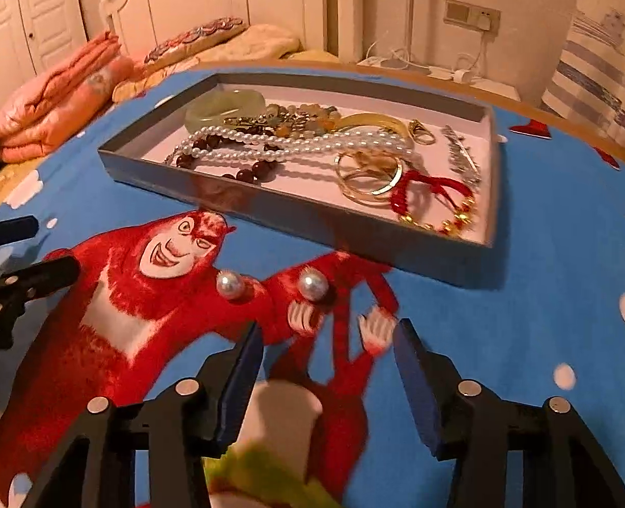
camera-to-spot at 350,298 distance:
14.7 centimeters
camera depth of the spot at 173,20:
105.6 centimeters
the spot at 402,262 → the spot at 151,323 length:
13.1 centimeters
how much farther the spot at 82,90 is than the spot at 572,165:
56.2 centimeters
